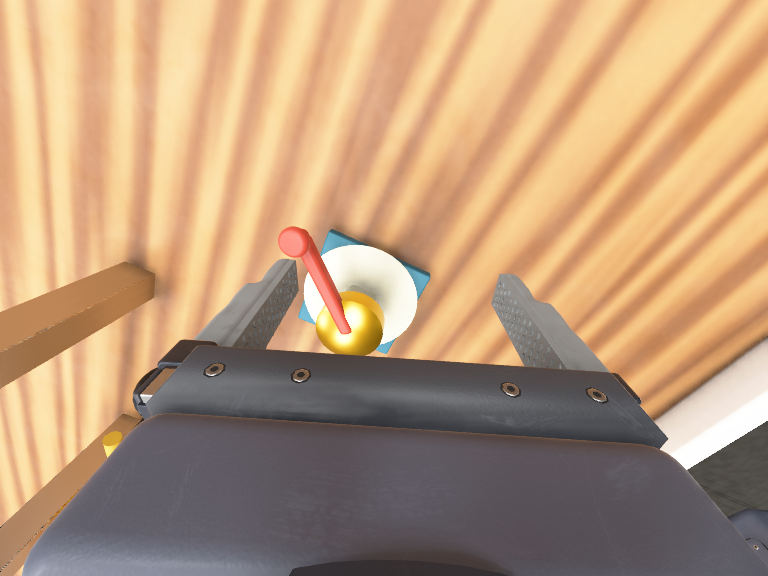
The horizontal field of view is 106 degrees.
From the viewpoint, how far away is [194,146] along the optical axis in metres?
0.267

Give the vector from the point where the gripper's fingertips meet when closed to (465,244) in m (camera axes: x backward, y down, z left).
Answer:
(-0.119, -0.039, -0.072)

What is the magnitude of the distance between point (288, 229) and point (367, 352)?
0.127m

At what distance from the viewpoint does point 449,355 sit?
344 millimetres

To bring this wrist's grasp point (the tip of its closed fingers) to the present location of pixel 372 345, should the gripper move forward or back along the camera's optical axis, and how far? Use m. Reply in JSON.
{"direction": "forward", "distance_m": 0.093}

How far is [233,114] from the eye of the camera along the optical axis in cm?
25.2

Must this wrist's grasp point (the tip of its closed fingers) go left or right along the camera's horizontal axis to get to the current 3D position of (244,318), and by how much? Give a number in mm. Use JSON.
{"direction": "left", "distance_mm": 59}

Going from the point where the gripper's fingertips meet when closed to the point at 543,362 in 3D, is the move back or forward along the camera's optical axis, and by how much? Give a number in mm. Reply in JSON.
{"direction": "back", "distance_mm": 53}

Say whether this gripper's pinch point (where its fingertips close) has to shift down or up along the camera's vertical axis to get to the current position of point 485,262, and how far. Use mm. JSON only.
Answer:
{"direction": "up", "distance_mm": 22}

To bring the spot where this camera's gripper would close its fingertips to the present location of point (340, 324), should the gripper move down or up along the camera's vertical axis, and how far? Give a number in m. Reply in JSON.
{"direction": "down", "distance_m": 0.034}

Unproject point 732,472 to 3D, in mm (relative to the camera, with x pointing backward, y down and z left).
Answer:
(-1486, 940, -1776)

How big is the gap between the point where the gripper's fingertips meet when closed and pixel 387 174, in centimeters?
13.9

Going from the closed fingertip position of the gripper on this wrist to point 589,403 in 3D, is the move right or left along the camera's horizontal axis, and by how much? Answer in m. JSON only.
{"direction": "right", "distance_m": 0.041}

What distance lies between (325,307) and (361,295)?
3.2 centimetres

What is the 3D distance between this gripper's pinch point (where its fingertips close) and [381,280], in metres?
0.130

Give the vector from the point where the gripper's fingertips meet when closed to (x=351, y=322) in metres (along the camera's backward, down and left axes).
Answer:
(-0.081, 0.032, 0.034)

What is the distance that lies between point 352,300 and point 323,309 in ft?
0.088

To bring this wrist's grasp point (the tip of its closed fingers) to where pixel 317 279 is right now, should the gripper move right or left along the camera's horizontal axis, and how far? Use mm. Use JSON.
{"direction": "left", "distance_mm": 59}

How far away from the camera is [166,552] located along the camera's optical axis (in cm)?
4.0

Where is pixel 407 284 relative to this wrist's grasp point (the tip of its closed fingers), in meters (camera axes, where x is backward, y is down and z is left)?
(-0.129, 0.000, -0.017)
